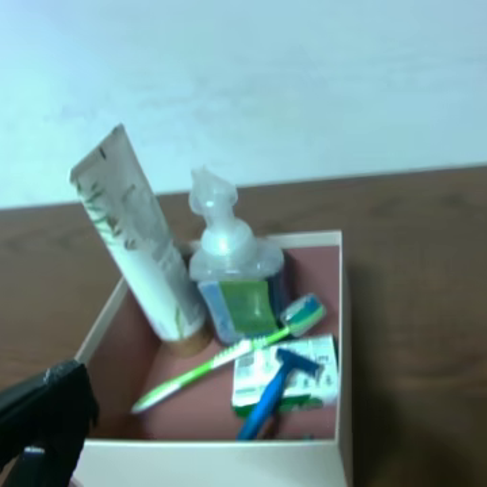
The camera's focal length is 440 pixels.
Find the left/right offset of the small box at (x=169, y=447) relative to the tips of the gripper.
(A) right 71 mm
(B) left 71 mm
(B)
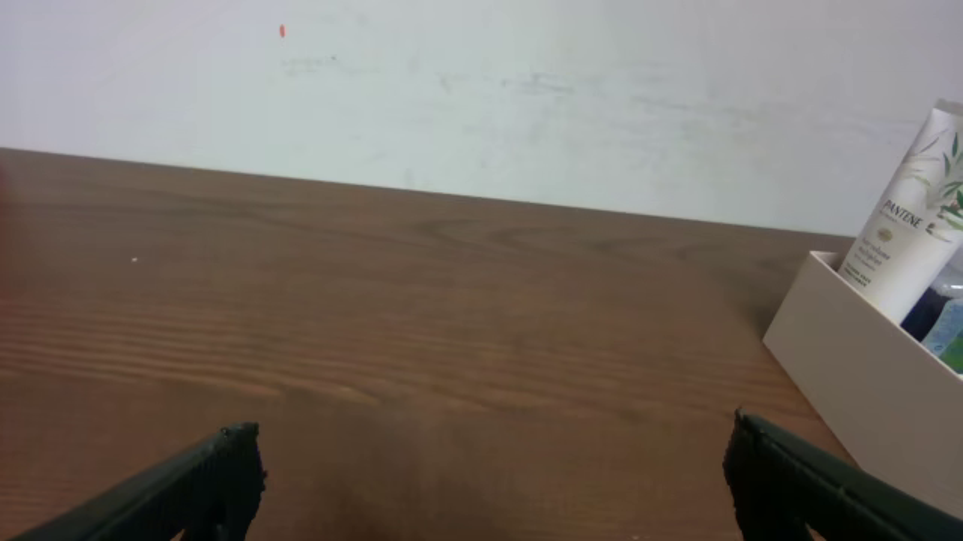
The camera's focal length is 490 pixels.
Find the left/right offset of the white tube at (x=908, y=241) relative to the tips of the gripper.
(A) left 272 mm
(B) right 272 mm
(B)
